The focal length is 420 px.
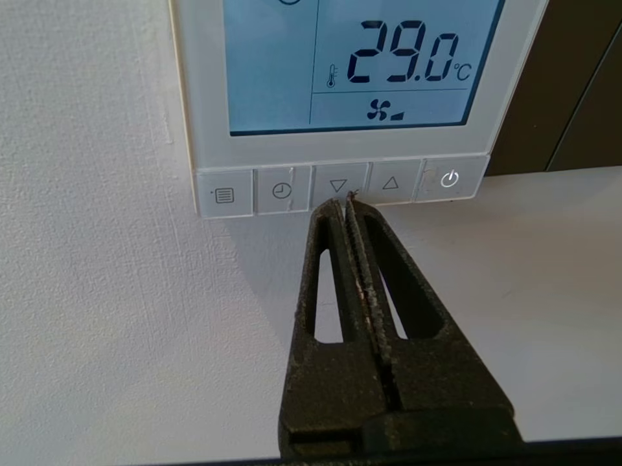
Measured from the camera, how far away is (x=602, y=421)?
1.045 feet

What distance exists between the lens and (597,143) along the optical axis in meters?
0.143

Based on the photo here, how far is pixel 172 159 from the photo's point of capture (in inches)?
4.77

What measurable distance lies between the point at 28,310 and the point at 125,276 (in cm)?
3.7

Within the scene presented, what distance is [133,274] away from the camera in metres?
0.142

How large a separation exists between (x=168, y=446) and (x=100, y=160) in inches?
6.46

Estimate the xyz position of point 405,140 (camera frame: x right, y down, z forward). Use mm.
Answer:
(26, -26, 117)

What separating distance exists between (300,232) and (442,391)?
8.6 cm

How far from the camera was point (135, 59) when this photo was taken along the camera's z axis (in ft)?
0.338

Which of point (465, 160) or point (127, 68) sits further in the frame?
point (465, 160)

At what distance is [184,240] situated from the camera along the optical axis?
0.139 metres

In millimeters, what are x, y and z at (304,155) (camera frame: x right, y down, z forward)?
(-2, -21, 112)

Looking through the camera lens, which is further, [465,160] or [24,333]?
[24,333]

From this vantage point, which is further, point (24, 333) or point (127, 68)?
point (24, 333)

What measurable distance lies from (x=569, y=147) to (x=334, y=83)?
8.8cm

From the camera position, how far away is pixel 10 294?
134 millimetres

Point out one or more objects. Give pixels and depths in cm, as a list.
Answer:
- down-arrow button (338, 185): 11.9 cm
- white wall control panel (348, 145): 11.4 cm
- dark brown plate (594, 85): 12.7 cm
- pale blue screen (270, 65): 9.6 cm

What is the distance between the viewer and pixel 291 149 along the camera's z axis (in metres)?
0.111
